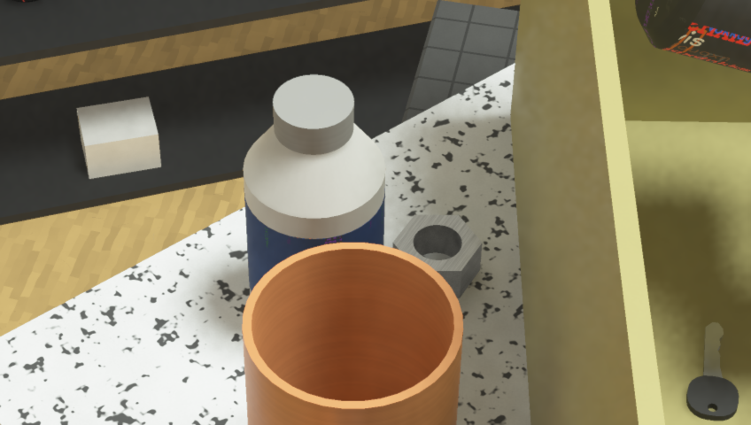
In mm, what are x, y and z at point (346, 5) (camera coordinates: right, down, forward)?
(-35, -250, 2187)

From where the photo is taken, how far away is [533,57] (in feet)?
2.356

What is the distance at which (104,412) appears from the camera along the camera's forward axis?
0.707m

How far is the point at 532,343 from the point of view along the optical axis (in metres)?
0.703

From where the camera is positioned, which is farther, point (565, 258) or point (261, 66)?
point (261, 66)

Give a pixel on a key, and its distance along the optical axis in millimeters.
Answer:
(712,382), 714 millimeters

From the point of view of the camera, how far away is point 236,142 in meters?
1.997

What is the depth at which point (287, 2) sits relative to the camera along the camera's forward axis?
1.831 metres

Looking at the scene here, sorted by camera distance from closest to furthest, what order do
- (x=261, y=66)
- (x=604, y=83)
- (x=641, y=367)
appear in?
(x=641, y=367) < (x=604, y=83) < (x=261, y=66)

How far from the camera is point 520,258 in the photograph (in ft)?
2.513

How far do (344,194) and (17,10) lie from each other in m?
1.208

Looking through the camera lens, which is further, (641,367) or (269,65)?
(269,65)

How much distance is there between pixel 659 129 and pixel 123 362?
0.268m

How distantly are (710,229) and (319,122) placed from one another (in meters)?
0.205

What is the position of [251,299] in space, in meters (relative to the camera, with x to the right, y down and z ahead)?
(-0.041, 0.029, 0.605)

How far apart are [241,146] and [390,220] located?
4.012 feet

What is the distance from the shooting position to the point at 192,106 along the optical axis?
6.688ft

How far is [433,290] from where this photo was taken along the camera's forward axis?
617 mm
